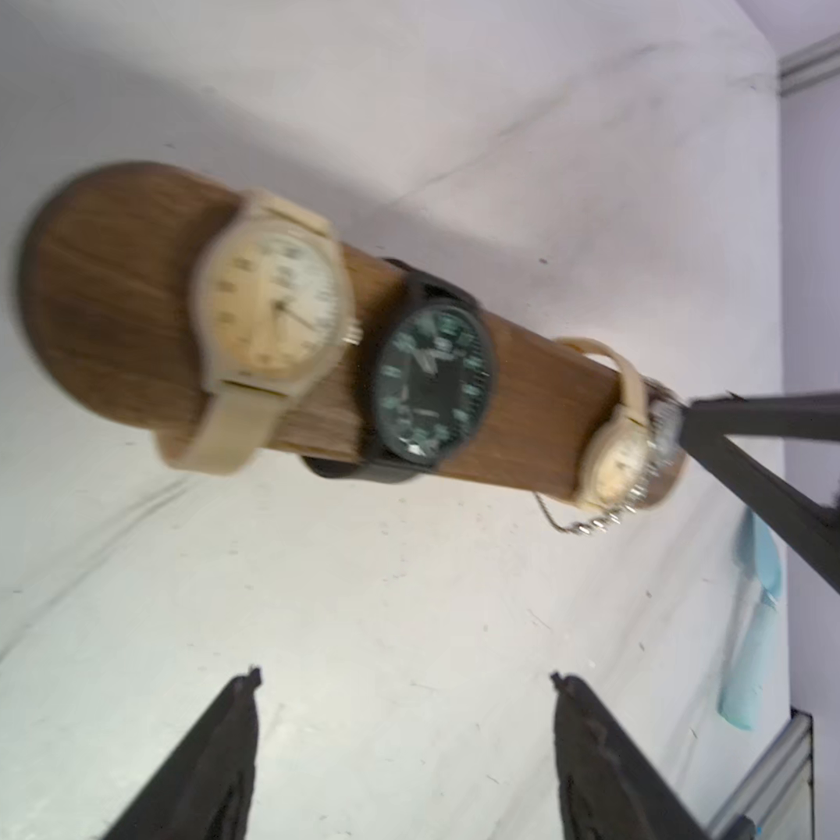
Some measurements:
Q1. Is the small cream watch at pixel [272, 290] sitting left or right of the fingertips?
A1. Left.

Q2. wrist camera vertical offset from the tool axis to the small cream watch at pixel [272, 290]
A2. 6.1 cm up.

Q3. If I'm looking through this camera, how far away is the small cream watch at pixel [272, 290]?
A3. 10.4 cm.

